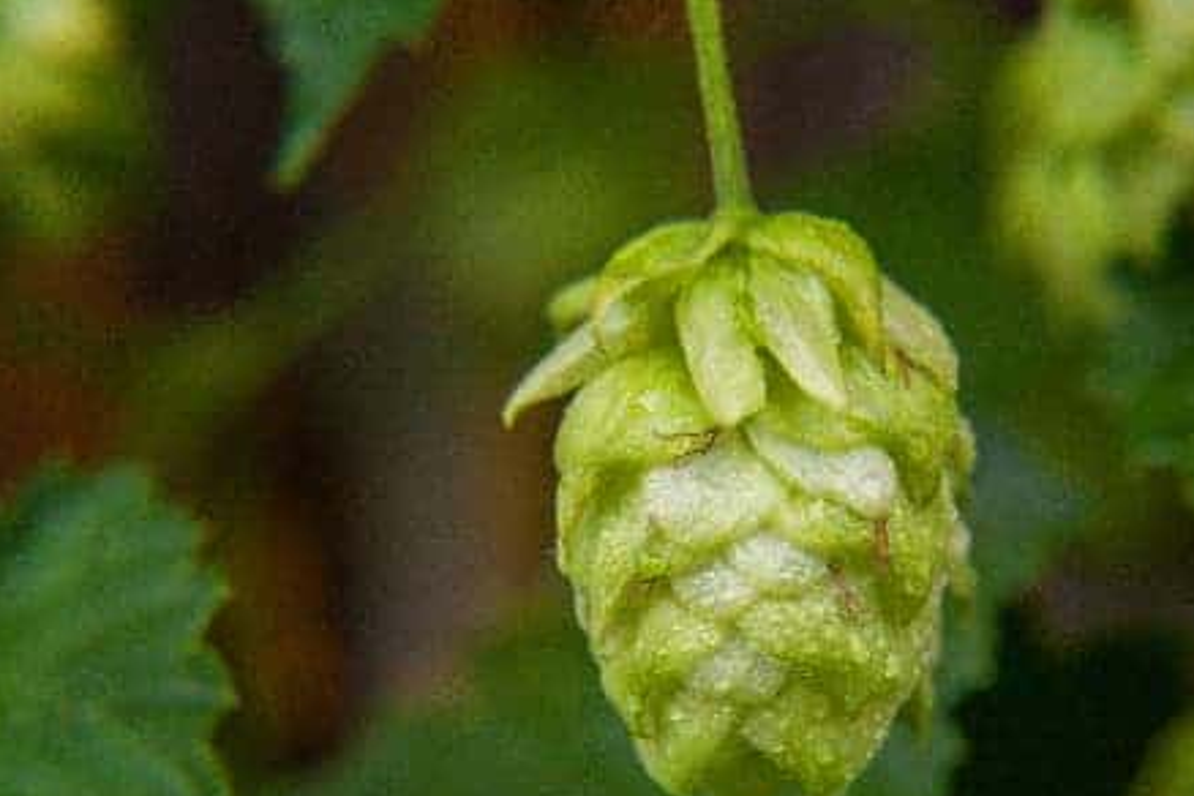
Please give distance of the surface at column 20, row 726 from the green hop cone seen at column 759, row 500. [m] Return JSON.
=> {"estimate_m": 0.064}
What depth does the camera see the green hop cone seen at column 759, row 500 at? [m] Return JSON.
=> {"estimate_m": 0.220}
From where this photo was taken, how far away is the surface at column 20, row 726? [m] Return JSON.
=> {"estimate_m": 0.256}
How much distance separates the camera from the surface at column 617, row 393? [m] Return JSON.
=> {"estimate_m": 0.225}
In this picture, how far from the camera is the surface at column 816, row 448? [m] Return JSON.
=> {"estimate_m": 0.222}
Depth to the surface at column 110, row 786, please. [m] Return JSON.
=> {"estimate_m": 0.249}
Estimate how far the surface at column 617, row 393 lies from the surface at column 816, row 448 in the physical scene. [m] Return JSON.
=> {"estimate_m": 0.013}
